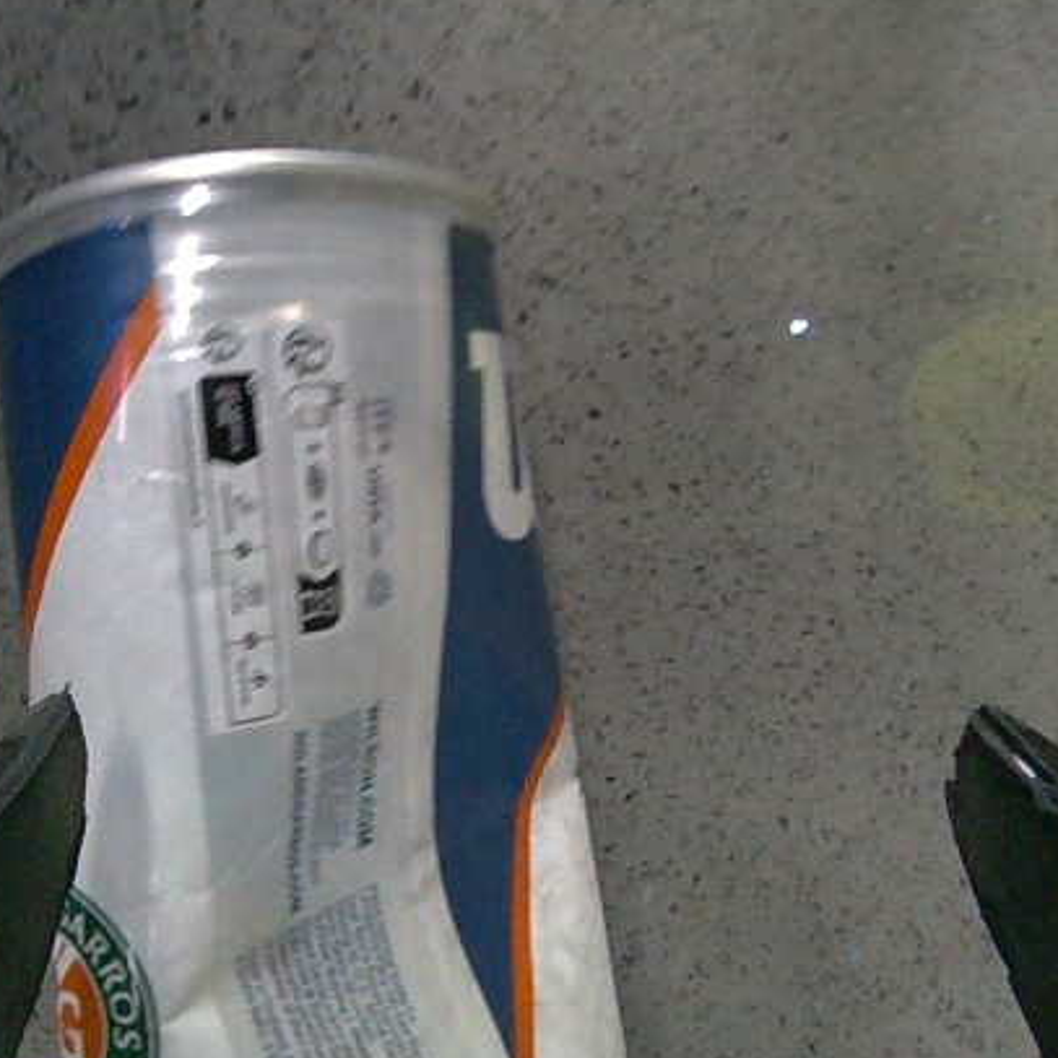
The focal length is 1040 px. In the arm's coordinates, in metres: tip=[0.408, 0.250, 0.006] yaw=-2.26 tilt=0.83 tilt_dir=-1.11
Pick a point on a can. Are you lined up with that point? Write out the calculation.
Can: pixel (334, 908)
Going straight down, the gripper lands at: (378, 727)
Gap right in the picture ~ -0.003 m
Gap up in the picture ~ -0.021 m
Picture right, in the arm's axes = (cos(yaw), sin(yaw)) = (cos(-2.26), sin(-2.26)) = (-0.636, -0.772)
Picture up, in the arm's axes = (-sin(yaw), cos(yaw)) = (0.772, -0.636)
Move = gap right * picture right + gap up * picture up = -0.003 * (-0.636, -0.772) + (-0.021) * (0.772, -0.636) = (-0.014, 0.016) m
Goal = tip + move = (0.408, 0.250) + (-0.014, 0.016) = (0.394, 0.266) m
Length of the move = sqrt((-0.014)**2 + 0.016**2) = 0.021 m
Lined up (within 0.02 m)? 0.021 >= 0.02, so no
